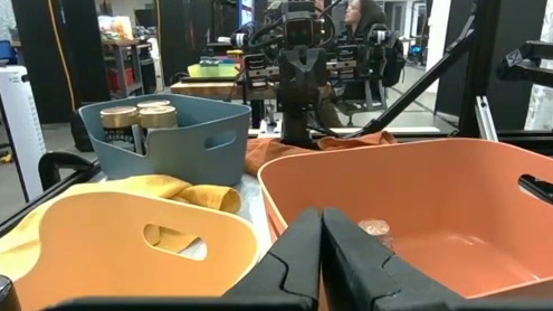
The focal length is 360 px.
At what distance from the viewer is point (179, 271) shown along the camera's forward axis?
0.282 meters

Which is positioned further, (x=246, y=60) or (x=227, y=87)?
(x=227, y=87)

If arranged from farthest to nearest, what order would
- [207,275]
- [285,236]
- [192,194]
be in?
[192,194] → [207,275] → [285,236]

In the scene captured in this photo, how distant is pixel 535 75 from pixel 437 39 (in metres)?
3.535

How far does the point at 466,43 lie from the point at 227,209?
1.869ft

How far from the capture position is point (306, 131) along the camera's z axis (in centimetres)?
73.6

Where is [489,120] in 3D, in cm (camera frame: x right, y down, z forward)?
(42.4, -7.0, 70.1)

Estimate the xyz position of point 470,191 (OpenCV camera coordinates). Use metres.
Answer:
(0.225, 0.042, 0.407)

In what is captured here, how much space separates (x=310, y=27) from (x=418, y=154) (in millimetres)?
286

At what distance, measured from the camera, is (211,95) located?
1881 millimetres

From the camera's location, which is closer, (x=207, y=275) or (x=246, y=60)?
(x=207, y=275)

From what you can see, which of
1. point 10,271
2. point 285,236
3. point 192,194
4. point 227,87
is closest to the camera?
point 285,236

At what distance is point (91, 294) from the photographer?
29.1 cm

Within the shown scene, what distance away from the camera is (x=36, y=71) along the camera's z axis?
4.018 metres

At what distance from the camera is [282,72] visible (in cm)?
56.1

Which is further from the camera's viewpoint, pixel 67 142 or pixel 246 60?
pixel 67 142

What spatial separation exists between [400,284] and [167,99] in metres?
0.726

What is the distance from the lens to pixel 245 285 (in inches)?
2.39

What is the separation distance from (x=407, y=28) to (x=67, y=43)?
4.026m

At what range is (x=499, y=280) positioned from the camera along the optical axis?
0.346m

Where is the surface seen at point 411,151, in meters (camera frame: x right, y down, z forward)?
(0.149, -0.004, 0.394)

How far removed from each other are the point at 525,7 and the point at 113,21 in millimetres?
4516

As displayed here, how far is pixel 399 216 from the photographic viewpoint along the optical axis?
40.8cm
